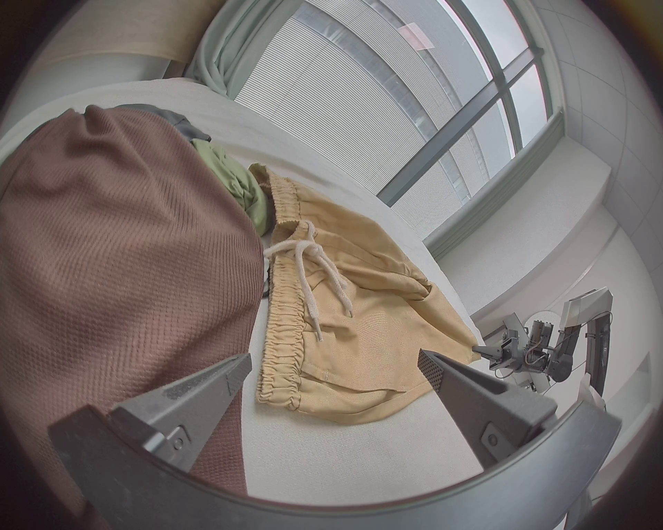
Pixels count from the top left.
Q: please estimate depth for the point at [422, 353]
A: 8.5 cm
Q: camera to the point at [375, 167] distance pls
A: 124.9 cm
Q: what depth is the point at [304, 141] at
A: 100.7 cm
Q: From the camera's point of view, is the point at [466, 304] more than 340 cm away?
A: no
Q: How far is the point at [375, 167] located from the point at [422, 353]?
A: 144.3 cm
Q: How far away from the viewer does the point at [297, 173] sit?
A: 40.6 cm
